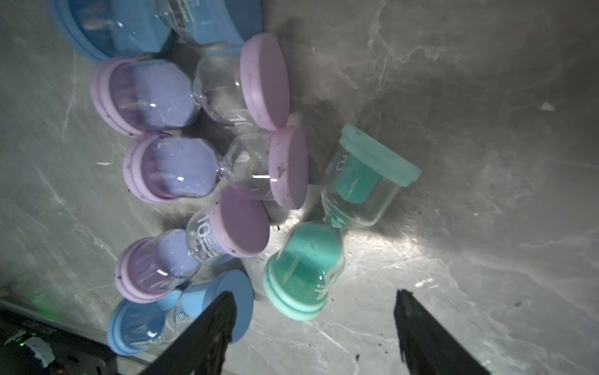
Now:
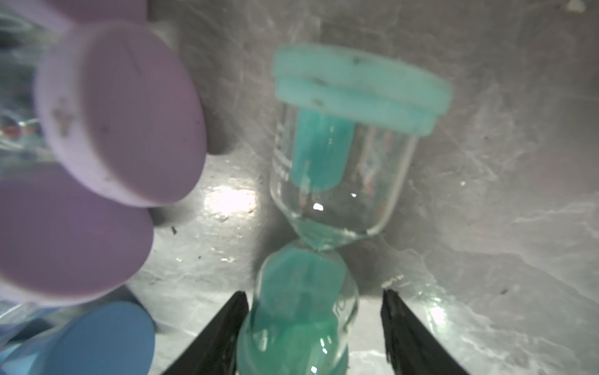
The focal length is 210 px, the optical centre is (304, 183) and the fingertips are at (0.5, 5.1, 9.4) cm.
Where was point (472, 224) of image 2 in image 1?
[485, 245]
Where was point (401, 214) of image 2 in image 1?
[430, 232]
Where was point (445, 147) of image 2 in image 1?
[462, 188]
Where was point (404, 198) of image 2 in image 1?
[431, 221]
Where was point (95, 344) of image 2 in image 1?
[229, 292]
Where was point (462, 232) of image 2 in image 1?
[477, 249]
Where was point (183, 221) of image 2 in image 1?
[285, 222]
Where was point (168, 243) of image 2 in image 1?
[274, 236]
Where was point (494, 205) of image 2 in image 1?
[501, 232]
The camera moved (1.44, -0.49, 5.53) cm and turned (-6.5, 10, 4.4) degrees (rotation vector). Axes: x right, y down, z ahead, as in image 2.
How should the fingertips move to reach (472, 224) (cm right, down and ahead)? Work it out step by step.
Same point in image 1: (485, 245)
Lens distortion: small
With the camera's turn undone = (485, 245) rotated by (6.5, -10, -4.4) degrees = (429, 203)
Shift in x = 429 - 472 = -43 px
Pixels from centre = 429 - 304 = 125 px
Depth = (focal length * move right - pixels from centre * move ahead) / shift = (210 * 1.44 - 125 * 5.53) / (-43) = (302.4 - 691.25) / (-43) = -388.85 / (-43) = 9.0 cm
Right of the camera = (x - centre x) * depth / focal length = (472 - 304) * 9.0 / 210 = 7.2 cm
Down from the camera = (y - centre y) * depth / focal length = (224 - 183) * 9.0 / 210 = 1.8 cm
From the fingertips = (right, down, depth) - fingertips = (7.2, 1.8, 9.0) - (0.5, 5.1, 9.4) = (6.7, -3.3, -0.4) cm
Between the fingers? no
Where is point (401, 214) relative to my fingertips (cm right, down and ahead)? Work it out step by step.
Same point in image 1: (430, 232)
Lens distortion: small, but non-square pixels can throw off triangulation
Depth by eye ~ 9.0 cm
Right of the camera = (x - centre x) * depth / focal length = (401 - 304) * 9.0 / 210 = 4.2 cm
Down from the camera = (y - centre y) * depth / focal length = (214 - 183) * 9.0 / 210 = 1.3 cm
From the fingertips = (right, down, depth) - fingertips = (4.2, 1.3, 9.0) - (0.5, 5.1, 9.4) = (3.7, -3.8, -0.4) cm
Between the fingers? no
